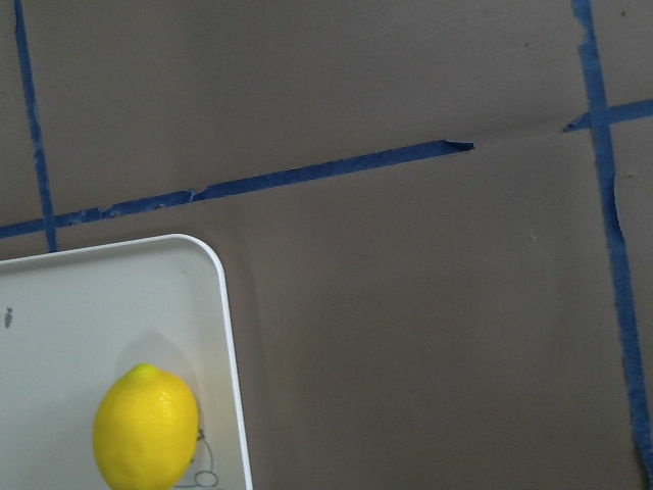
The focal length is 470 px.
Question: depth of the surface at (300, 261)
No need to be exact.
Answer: 32 cm.

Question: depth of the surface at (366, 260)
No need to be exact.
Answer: 31 cm.

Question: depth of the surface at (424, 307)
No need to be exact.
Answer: 31 cm.

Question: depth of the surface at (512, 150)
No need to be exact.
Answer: 29 cm.

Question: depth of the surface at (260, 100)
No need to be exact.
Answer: 33 cm.

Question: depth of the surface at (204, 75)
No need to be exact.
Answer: 34 cm.

